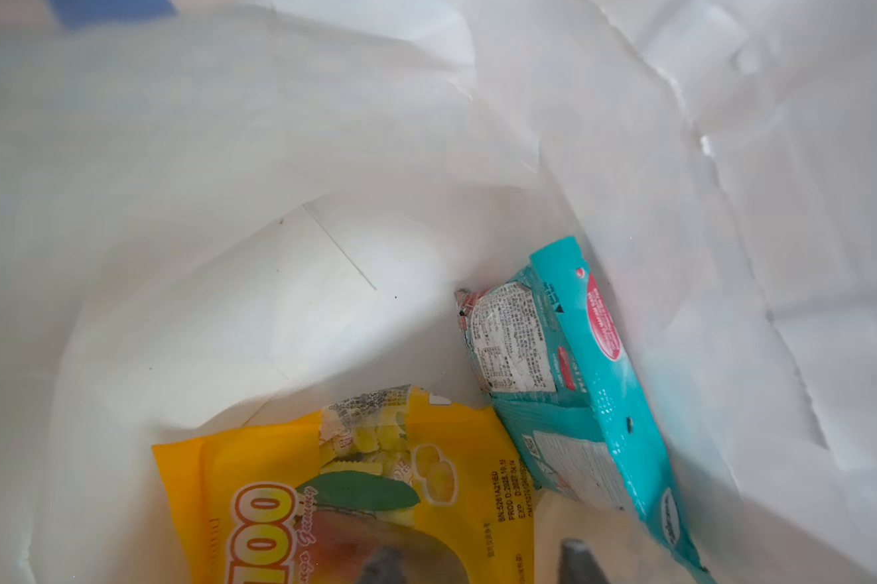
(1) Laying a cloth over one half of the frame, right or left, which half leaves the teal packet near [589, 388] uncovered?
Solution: Left.
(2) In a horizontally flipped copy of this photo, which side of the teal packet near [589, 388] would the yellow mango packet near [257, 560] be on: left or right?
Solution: Right.
